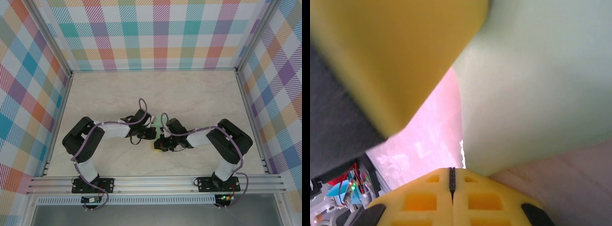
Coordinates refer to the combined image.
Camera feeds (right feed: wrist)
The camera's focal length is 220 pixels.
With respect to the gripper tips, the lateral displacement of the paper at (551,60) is 2.1 cm to the right.
